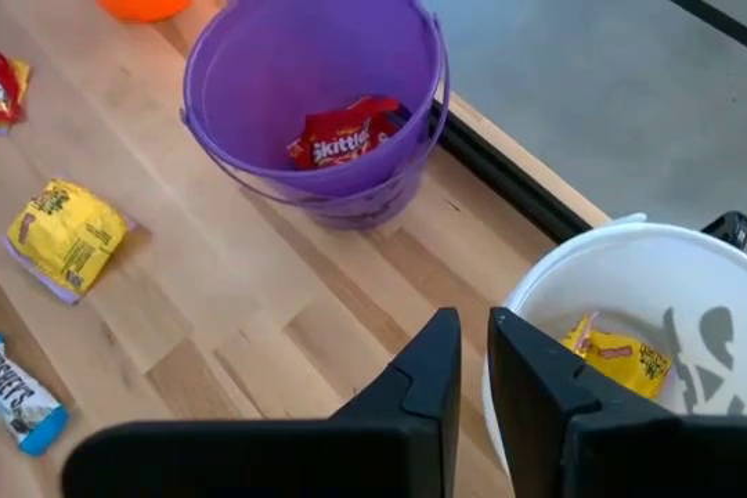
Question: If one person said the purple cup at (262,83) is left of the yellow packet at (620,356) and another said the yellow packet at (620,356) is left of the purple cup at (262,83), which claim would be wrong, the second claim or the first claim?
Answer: the second claim

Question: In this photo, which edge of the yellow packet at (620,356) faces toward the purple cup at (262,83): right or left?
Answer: left

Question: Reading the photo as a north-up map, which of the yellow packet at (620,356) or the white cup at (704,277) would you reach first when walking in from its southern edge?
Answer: the yellow packet

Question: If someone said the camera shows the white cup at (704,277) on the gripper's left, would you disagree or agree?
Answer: disagree

